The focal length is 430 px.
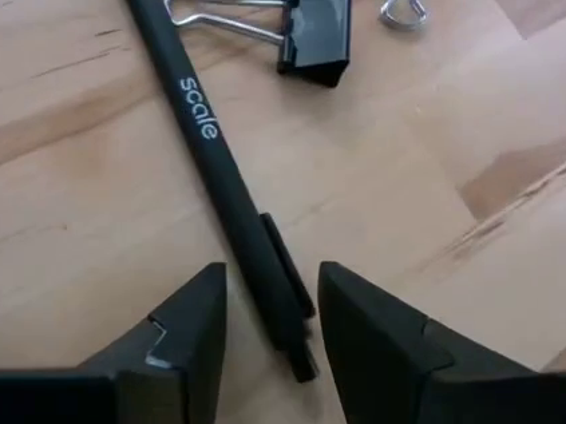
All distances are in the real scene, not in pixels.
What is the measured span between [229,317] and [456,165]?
0.294ft

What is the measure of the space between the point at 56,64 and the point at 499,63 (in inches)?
5.90

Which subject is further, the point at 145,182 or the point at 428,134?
the point at 428,134

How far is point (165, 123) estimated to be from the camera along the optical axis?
0.12 metres

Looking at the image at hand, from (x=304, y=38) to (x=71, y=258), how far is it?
91 mm

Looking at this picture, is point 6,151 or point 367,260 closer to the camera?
point 6,151

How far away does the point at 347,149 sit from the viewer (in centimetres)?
13.6

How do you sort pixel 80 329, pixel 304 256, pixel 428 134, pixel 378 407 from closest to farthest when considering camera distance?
pixel 378 407 < pixel 80 329 < pixel 304 256 < pixel 428 134

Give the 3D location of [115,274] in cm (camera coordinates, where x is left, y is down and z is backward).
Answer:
(4.3, 1.6, -10.7)

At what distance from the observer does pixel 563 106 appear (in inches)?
6.64

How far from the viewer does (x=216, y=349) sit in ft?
0.28

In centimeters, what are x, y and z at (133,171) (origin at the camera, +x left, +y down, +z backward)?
(4.1, -1.1, -11.4)

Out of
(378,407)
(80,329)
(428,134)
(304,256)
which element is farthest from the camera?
(428,134)

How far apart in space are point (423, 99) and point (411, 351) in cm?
10.6

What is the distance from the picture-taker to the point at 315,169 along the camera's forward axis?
0.13 metres

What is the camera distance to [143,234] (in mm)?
111

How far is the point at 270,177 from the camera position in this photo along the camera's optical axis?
0.13m

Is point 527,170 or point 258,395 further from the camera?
point 527,170

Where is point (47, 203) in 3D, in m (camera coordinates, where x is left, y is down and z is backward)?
(0.060, -0.002, -0.105)

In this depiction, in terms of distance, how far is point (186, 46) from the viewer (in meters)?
0.13

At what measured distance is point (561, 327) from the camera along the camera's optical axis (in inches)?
5.71

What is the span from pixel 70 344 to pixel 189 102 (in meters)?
0.07
